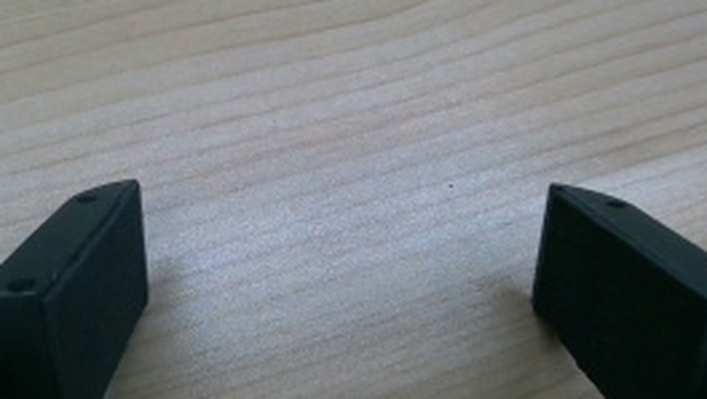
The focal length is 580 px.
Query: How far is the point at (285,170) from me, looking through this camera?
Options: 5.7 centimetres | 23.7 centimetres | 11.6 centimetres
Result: 11.6 centimetres
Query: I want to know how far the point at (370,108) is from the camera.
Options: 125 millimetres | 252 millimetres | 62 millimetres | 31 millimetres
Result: 125 millimetres
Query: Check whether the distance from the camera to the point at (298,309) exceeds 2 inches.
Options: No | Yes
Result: Yes
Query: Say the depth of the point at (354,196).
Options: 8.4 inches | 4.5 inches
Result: 4.5 inches
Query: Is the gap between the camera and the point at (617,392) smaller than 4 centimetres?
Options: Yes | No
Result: No
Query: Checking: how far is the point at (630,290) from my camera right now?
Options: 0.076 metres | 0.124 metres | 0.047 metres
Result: 0.076 metres
